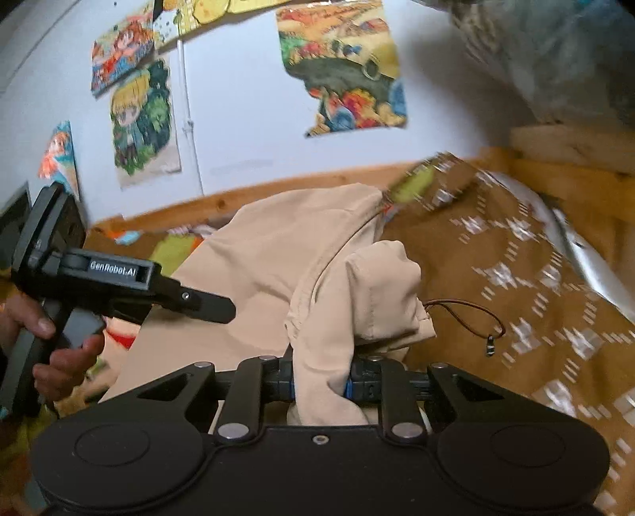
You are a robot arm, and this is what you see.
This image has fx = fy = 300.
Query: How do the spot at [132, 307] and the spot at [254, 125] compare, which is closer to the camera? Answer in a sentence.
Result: The spot at [132, 307] and the spot at [254, 125] differ in depth, and the closer of them is the spot at [132, 307].
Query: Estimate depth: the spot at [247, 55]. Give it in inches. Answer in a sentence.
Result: The spot at [247, 55] appears at a camera distance of 22 inches.
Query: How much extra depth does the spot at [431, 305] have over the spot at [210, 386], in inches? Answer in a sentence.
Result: Seen from the camera, the spot at [431, 305] lies further off than the spot at [210, 386] by about 10 inches.
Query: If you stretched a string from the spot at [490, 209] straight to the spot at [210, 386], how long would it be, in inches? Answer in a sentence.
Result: The estimated distance from the spot at [210, 386] to the spot at [490, 209] is 16 inches.
